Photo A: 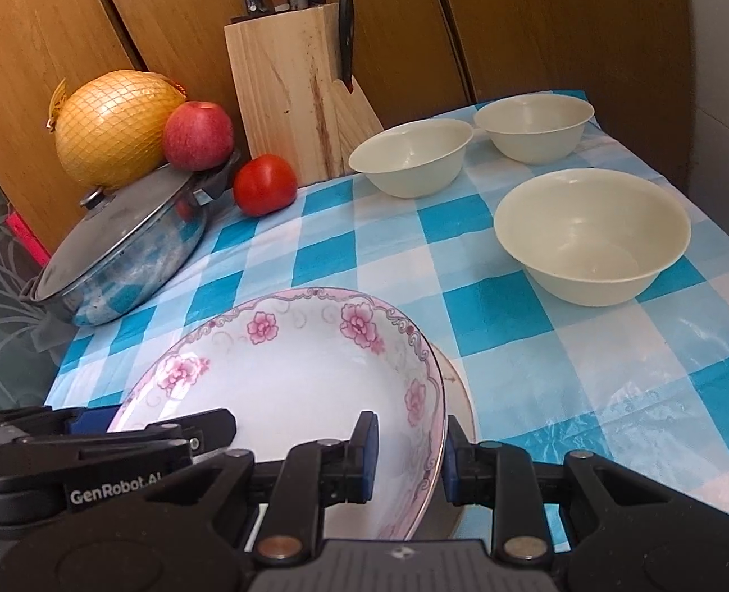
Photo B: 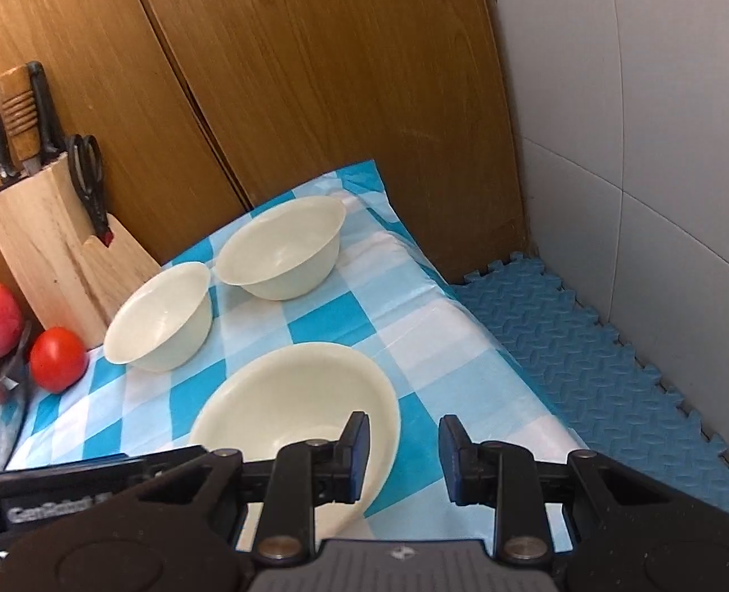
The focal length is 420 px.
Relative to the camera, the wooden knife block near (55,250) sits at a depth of 13.1 inches.
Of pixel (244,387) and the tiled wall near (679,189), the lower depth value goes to pixel (244,387).
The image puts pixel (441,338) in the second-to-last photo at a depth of 9.5 inches.
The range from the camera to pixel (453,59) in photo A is 18.3 inches.
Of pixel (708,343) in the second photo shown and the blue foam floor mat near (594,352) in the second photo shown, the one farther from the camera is the blue foam floor mat near (594,352) in the second photo shown.
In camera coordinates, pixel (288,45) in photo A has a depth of 14.5 inches.
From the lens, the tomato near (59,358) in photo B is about 13.7 inches away.
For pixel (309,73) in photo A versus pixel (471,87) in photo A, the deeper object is pixel (471,87) in photo A.
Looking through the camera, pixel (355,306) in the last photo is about 12.1 inches away.
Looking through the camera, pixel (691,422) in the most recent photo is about 15.4 inches away.
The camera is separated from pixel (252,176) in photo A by 16.7 inches.
